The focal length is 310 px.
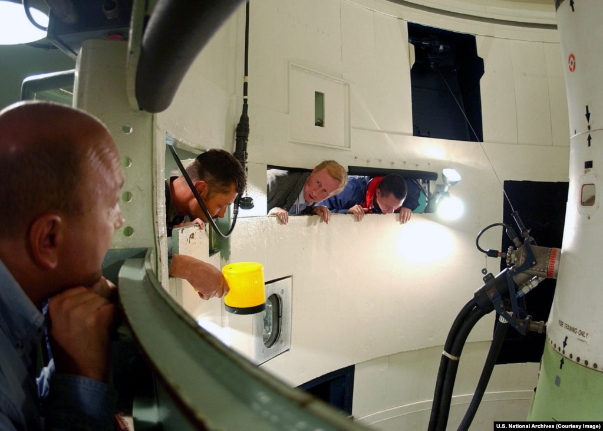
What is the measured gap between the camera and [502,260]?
2551mm

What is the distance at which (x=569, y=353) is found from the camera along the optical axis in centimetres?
119

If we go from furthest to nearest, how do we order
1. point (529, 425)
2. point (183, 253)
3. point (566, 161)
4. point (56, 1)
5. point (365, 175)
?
point (566, 161)
point (365, 175)
point (529, 425)
point (183, 253)
point (56, 1)

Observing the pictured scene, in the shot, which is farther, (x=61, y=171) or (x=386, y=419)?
(x=386, y=419)

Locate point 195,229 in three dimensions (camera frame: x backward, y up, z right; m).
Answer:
(-1.18, -0.05, -0.41)

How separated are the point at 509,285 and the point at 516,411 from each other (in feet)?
6.34

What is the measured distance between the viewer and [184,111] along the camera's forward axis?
3.36 feet

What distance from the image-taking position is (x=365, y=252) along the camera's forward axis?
2158mm

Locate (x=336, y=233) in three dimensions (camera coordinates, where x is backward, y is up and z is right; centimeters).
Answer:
(-202, -12, 23)

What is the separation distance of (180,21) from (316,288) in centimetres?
181

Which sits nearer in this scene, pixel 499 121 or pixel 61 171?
pixel 61 171

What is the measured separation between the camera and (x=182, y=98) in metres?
1.00

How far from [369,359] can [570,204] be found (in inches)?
61.7

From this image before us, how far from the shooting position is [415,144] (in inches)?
92.9

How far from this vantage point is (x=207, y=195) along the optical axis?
45.6 inches

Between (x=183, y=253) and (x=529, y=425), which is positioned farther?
(x=529, y=425)

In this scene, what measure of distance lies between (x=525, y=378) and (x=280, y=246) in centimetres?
259

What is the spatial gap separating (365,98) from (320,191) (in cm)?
80

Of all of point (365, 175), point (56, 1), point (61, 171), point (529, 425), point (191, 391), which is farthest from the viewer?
point (365, 175)

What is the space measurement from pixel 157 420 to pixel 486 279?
5.79 feet

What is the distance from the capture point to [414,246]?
2363 millimetres

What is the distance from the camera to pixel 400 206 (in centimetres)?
229

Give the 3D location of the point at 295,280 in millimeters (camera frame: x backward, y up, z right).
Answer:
(-1852, -388, -35)
